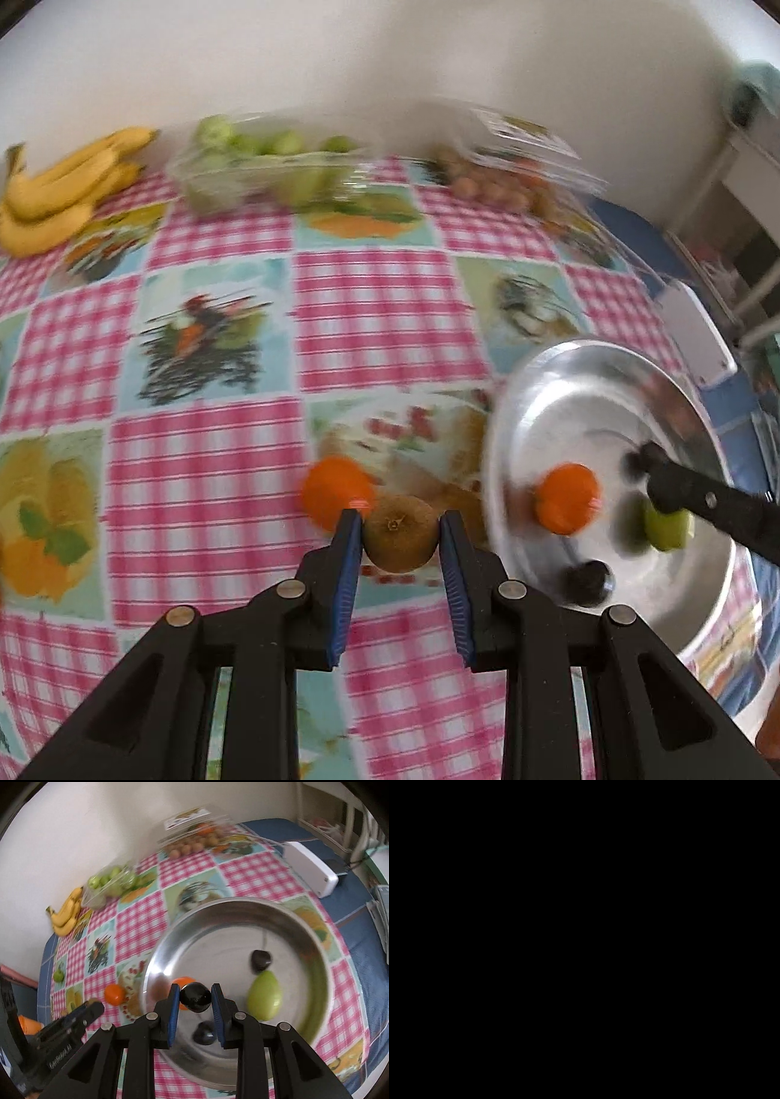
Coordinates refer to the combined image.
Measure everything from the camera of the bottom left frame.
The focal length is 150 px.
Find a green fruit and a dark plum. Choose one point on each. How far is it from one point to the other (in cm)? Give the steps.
Green fruit: pixel (264, 996), depth ≈ 13.1 cm
Dark plum: pixel (195, 997), depth ≈ 11.3 cm
Offset across the image ≈ 7.0 cm
Depth offset = 13.1 - 11.3 = 1.8 cm
Total distance = sqrt(offset across the image^2 + depth offset^2) = sqrt(7.0^2 + 1.8^2) = 7.2 cm
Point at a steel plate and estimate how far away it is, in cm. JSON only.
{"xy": [218, 918], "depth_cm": 20.3}
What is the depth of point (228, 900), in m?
0.187
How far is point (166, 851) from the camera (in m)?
0.303
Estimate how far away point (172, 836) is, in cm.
24.1
